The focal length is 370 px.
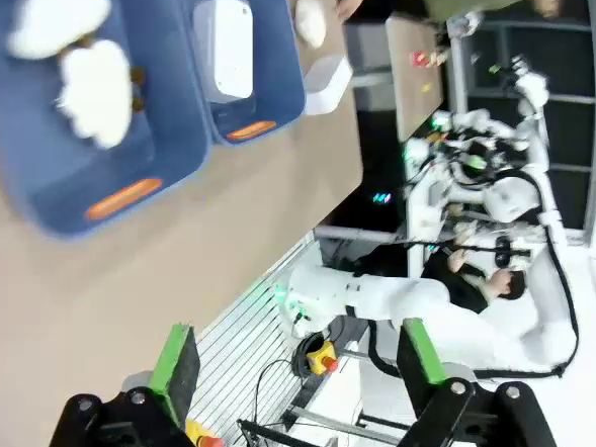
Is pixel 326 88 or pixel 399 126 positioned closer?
pixel 326 88

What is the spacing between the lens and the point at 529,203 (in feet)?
2.593

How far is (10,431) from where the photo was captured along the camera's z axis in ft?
0.803

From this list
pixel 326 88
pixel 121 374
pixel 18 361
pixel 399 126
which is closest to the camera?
pixel 18 361

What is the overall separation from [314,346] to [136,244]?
77.0 cm

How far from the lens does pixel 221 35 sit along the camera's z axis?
0.394 metres

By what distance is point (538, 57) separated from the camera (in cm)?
308.3

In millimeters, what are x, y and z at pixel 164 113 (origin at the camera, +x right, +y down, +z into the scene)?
(-144, -119, 367)

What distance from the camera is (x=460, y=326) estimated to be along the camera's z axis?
2.353 ft

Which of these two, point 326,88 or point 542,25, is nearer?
point 326,88

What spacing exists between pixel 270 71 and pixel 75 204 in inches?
13.06

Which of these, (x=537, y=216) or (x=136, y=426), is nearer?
(x=136, y=426)

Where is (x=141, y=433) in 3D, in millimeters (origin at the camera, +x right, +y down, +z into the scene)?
(-42, 55, 80)

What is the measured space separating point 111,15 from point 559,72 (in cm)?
429.6

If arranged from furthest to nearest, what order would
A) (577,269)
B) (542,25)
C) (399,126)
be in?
(577,269) → (542,25) → (399,126)

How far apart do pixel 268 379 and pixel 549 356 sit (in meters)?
0.688

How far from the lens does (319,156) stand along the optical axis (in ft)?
2.447

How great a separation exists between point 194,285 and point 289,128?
32.9cm

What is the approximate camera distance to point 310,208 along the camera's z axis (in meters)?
0.731

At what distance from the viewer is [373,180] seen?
6.326ft

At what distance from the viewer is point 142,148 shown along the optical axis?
1.255ft

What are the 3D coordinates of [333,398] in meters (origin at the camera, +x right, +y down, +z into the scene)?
(0.121, 0.599, 1.151)

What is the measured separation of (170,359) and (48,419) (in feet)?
1.067
